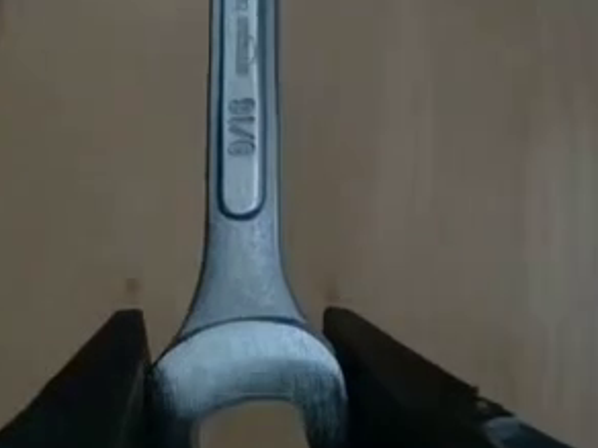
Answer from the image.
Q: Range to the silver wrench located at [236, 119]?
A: About 0.100 metres.
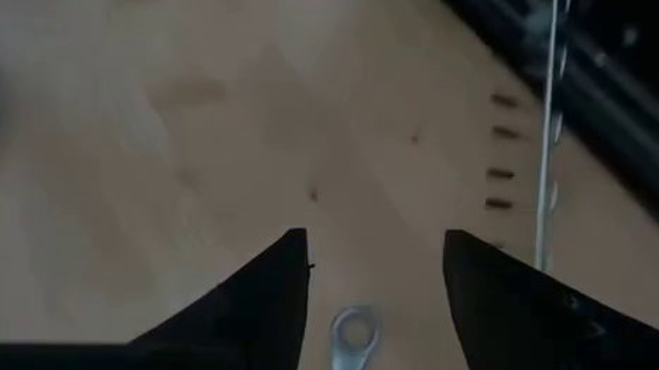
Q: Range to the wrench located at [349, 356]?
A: About 0.218 metres.
